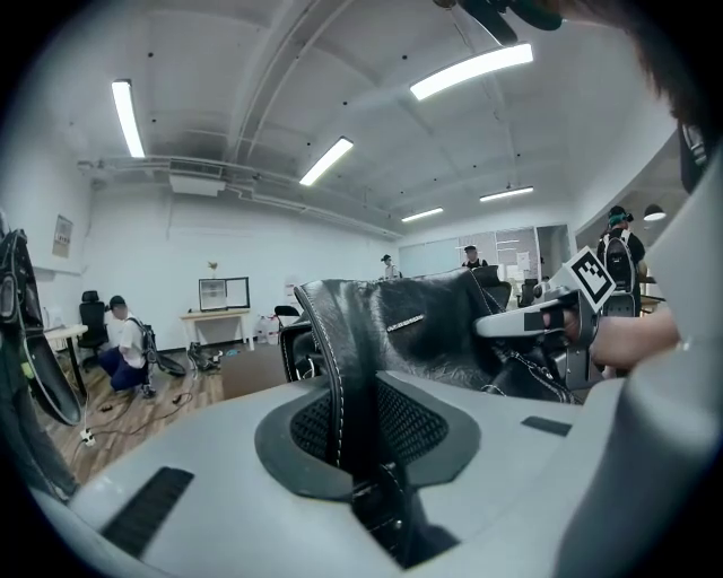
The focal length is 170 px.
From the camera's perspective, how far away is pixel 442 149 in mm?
2740

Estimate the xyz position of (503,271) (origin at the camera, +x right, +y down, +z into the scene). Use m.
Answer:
(3.779, -0.430, 3.793)

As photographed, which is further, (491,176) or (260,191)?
(491,176)

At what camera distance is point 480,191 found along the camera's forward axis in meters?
3.966

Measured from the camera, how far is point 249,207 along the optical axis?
9.614ft

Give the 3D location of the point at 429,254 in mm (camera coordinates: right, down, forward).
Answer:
(2182, -1065, 5221)

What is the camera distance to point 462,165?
3.146 metres

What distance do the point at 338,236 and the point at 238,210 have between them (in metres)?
2.485

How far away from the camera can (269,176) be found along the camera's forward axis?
259.3 centimetres

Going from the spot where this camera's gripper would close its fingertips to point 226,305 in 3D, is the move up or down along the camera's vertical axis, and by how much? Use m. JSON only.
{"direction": "down", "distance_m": 0.215}

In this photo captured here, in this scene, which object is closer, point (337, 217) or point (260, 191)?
point (260, 191)

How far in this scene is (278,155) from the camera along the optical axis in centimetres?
256.0

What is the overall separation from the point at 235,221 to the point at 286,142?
1.763m

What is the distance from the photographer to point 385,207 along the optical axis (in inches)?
204.09

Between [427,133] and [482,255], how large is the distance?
3.424 metres

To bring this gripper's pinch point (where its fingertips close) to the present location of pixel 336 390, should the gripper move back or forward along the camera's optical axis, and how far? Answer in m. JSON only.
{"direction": "back", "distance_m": 0.029}

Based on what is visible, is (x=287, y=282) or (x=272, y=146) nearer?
(x=272, y=146)

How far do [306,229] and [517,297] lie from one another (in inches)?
207.85

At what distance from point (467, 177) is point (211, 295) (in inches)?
230.08

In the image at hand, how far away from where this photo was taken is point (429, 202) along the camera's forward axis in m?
4.869

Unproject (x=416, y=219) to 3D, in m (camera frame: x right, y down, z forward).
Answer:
(1.867, -2.349, 5.497)

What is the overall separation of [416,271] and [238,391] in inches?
223.15

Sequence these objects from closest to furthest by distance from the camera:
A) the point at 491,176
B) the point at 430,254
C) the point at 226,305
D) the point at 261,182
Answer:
the point at 226,305 < the point at 261,182 < the point at 491,176 < the point at 430,254

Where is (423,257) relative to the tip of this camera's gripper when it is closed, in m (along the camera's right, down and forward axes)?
(1.997, -1.029, 5.270)

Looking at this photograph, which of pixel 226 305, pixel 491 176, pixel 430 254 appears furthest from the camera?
pixel 430 254

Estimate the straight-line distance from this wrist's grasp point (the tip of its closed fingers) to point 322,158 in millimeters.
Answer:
2709

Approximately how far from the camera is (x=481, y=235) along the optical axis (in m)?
4.149
